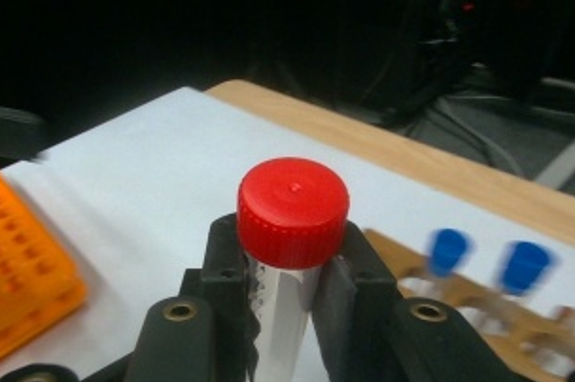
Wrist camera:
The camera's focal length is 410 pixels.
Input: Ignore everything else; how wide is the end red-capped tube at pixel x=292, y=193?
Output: I'd put it at 0.02 metres.
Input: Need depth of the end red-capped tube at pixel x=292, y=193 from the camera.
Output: I'd estimate 0.08 metres.
